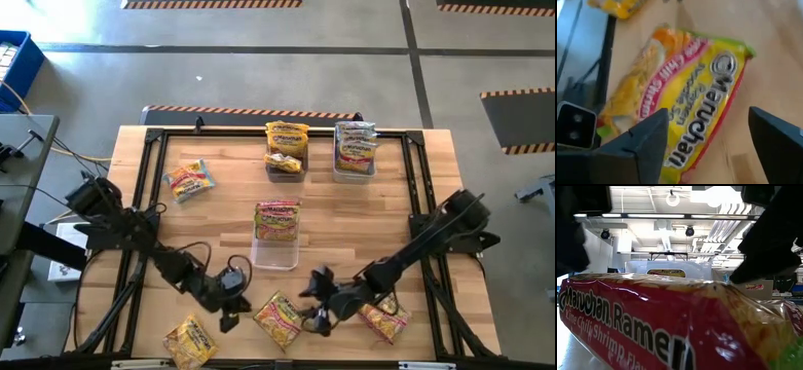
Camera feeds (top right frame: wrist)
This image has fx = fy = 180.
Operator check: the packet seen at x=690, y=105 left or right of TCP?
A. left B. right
A
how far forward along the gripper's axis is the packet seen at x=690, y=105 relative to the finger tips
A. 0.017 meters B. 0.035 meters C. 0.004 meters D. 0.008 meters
B
